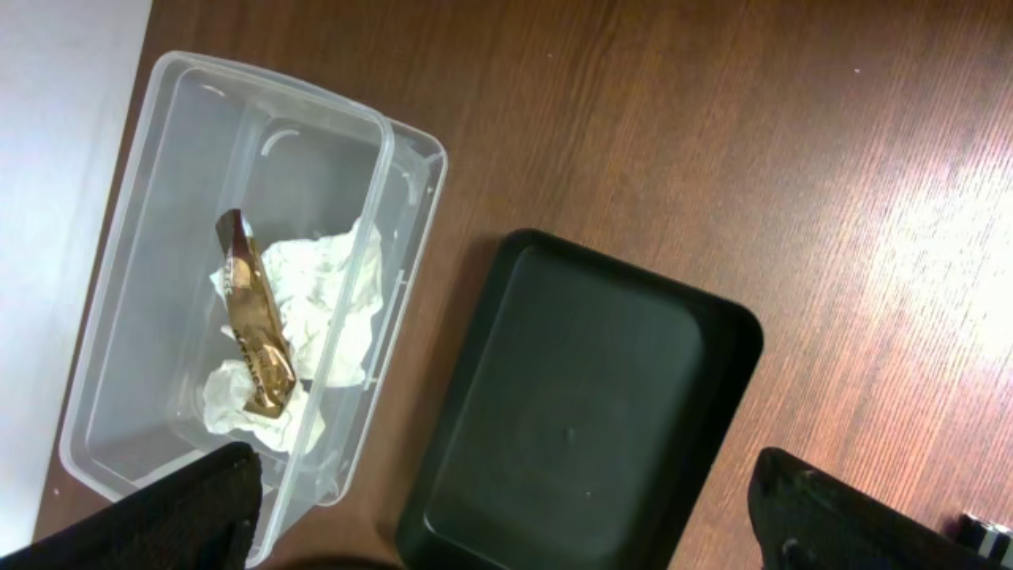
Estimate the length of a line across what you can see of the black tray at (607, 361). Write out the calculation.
True size ~ 19.9 cm
Edges: (449, 390), (702, 483)
Size in the image = sqrt((702 - 449)**2 + (483 - 390)**2) = 270 px
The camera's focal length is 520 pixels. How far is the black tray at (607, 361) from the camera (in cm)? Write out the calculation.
Distance = focal length * true size / size in the image = 520 * 19.9 / 270 = 38.3 cm
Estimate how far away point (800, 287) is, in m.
0.357
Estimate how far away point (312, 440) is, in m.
0.370
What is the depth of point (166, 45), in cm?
46.5
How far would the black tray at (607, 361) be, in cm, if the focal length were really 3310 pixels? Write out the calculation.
Distance = focal length * true size / size in the image = 3310 * 19.9 / 270 = 244.0 cm
